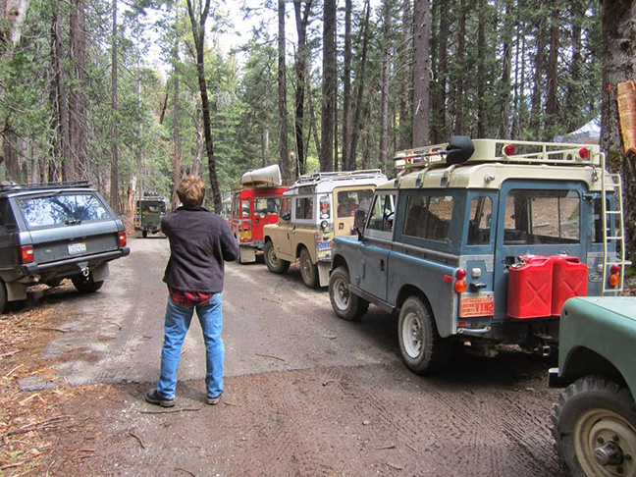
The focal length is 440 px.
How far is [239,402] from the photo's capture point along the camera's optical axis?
159 inches

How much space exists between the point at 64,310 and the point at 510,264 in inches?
272

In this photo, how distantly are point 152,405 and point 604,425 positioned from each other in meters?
3.45

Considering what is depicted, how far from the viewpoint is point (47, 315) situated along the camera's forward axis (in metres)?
7.07

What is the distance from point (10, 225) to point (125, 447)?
5347 mm

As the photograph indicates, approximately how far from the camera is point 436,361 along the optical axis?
450 centimetres

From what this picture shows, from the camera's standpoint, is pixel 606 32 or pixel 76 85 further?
pixel 76 85

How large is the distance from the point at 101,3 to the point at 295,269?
14.2 metres

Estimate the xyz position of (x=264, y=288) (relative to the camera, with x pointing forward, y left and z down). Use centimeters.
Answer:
(970, 118, 109)

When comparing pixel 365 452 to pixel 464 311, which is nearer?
pixel 365 452

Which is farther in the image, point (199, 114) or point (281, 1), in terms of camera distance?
point (199, 114)

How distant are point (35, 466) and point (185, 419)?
3.51ft

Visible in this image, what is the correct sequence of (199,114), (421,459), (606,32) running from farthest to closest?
(199,114) > (606,32) > (421,459)

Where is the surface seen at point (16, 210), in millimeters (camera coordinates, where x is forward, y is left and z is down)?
(7035, 4821, -447)

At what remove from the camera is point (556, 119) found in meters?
15.5

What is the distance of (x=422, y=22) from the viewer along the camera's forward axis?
1078 centimetres

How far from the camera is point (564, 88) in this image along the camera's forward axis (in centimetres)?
1866

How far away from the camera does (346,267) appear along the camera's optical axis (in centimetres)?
700

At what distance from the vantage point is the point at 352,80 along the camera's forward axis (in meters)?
22.9

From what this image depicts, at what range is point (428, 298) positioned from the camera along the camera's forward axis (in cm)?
453

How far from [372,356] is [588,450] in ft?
9.47

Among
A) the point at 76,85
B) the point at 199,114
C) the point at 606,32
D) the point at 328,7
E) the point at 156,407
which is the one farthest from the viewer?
the point at 199,114

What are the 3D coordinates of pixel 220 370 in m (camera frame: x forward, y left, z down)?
(4.04, 0.89, 1.21)
